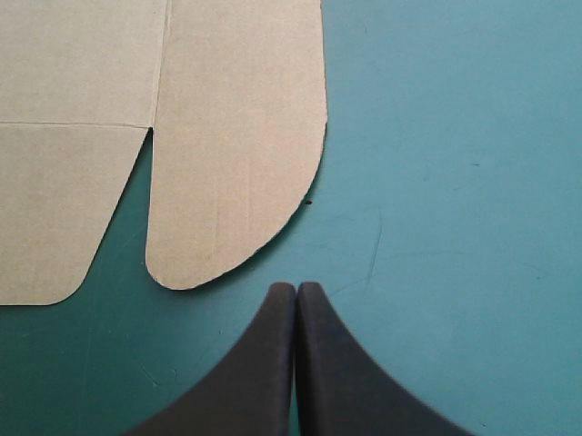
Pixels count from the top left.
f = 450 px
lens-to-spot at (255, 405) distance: 6.6 cm.
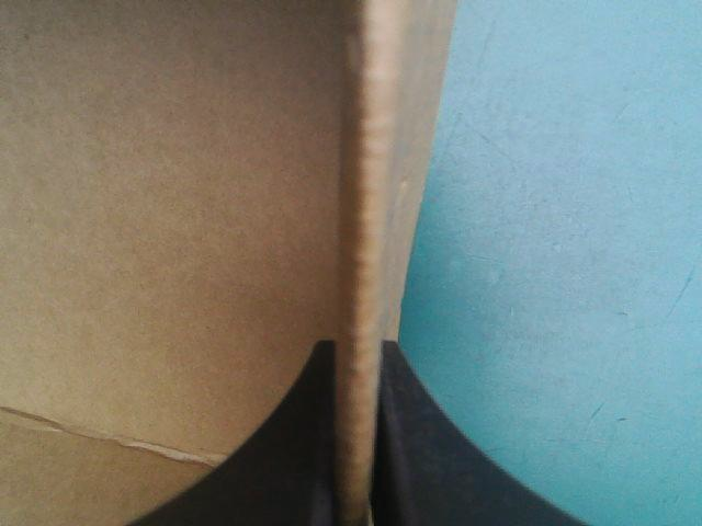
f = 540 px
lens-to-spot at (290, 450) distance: 7.6 cm.
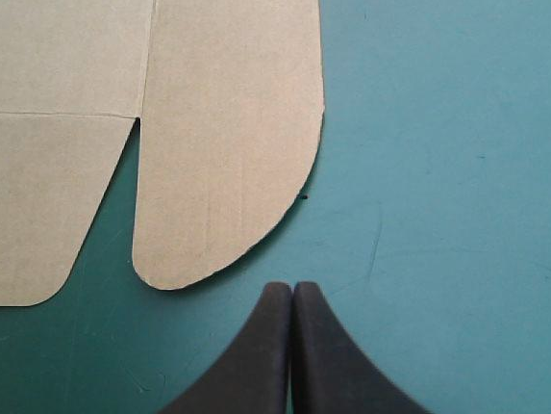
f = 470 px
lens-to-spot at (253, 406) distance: 6.9 cm.
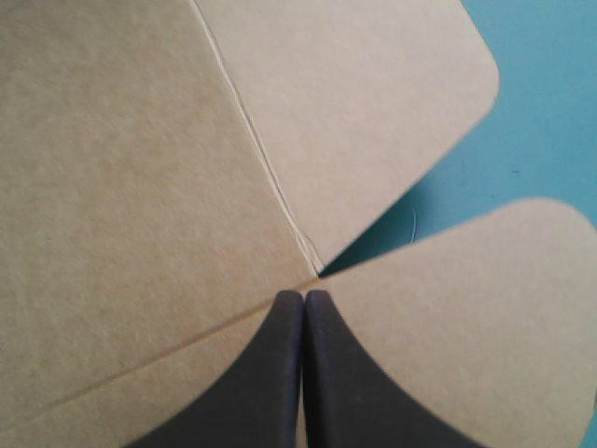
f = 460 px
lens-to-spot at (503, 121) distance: 25.1 cm.
